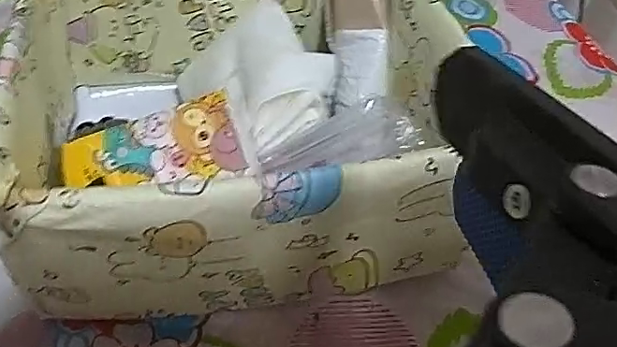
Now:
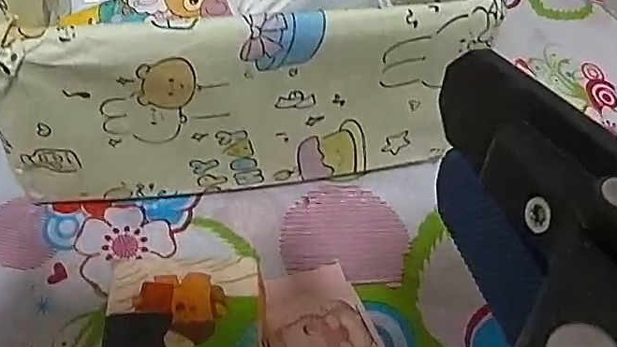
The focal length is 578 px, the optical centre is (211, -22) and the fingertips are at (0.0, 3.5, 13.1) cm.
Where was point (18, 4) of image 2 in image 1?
[19, 143]
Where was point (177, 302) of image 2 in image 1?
out of view
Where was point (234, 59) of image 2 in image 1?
[245, 218]
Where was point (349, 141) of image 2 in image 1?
[362, 266]
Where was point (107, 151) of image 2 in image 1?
[115, 288]
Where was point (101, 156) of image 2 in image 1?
[109, 292]
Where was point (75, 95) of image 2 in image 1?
[81, 249]
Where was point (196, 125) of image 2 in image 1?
[206, 267]
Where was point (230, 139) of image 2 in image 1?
[241, 275]
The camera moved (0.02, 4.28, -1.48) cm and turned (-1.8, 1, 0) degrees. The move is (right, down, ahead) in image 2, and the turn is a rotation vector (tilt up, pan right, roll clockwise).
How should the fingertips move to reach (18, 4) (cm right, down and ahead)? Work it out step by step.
In image 1: (19, 143)
Lens distortion: too large to triangulate
Depth ≈ 20.6 cm
Right of the camera ≈ -7.2 cm
Down from the camera ≈ 0.9 cm
Offset = (right, down, depth) - fingertips = (-7.2, 0.9, 20.6) - (0.0, 3.5, 13.1) = (-7.2, -2.6, 7.5) cm
Between the fingers? no
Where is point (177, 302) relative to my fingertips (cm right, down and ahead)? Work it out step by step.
In image 1: out of view, so can't triangulate
Depth ≈ 17.2 cm
Right of the camera ≈ -1.2 cm
Down from the camera ≈ 10.9 cm
Offset = (right, down, depth) - fingertips = (-1.2, 10.9, 17.2) - (0.0, 3.5, 13.1) = (-1.2, 7.4, 4.1) cm
Between the fingers? no
